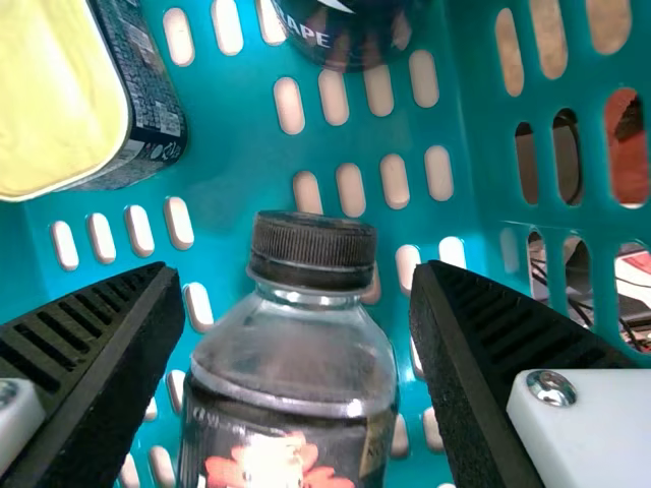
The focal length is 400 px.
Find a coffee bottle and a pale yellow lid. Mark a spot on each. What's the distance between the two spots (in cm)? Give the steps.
Coffee bottle: at (290, 386), depth ≈ 10.5 cm
Pale yellow lid: at (51, 92), depth ≈ 11.3 cm
Difference in the image plane ≈ 10.7 cm
Depth difference = 11.3 - 10.5 = 0.8 cm
Straight-line distance = sqrt(difference in the image plane^2 + depth difference^2) = sqrt(10.7^2 + 0.8^2) = 10.7 cm
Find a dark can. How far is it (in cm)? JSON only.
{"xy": [341, 31], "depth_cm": 11.0}
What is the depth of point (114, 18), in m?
0.122
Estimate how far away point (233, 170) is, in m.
0.164
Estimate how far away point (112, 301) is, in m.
0.098
